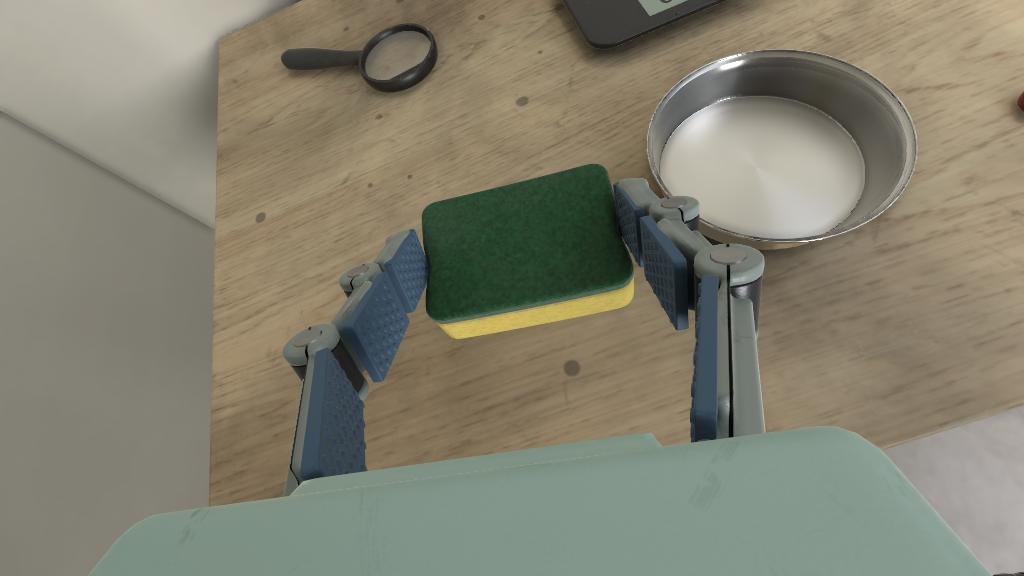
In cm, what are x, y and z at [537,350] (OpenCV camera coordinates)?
(1.8, 4.3, 28.0)

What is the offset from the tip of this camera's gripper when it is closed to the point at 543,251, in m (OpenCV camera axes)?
(0.012, 0.001, 0.010)

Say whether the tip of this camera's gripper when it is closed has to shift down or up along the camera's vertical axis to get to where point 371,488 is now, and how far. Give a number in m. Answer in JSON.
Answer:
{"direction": "down", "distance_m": 0.042}

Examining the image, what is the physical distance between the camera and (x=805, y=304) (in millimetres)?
253

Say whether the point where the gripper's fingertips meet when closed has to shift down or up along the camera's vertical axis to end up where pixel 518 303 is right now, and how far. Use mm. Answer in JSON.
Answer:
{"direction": "down", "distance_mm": 24}

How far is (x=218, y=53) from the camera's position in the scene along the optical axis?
0.54m

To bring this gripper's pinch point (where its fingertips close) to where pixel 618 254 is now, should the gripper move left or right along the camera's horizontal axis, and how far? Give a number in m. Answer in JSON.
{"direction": "right", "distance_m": 0.043}

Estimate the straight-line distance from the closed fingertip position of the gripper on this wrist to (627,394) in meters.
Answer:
0.14

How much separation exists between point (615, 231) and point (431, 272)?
3.32 inches

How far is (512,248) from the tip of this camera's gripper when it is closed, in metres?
0.01

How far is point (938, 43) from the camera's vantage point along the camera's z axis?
29.8 centimetres

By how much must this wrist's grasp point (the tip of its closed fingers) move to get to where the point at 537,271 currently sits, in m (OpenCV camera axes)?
(0.009, 0.010, 0.007)

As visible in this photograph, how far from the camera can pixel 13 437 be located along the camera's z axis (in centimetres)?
42.9

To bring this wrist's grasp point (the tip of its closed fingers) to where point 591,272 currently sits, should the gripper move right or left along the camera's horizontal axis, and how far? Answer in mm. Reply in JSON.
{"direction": "right", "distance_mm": 32}

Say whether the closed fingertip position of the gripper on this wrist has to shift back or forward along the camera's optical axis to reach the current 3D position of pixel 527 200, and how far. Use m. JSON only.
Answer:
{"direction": "forward", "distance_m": 0.023}

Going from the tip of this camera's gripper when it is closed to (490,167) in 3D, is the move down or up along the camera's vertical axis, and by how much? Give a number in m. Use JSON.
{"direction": "up", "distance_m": 0.087}

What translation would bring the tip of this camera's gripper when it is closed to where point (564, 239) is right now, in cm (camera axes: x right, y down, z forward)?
(2.2, -0.4, 1.0)

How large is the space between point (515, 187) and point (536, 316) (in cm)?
6.4

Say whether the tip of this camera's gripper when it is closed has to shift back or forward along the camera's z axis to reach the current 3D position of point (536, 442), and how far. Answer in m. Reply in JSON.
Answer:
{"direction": "forward", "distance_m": 0.089}
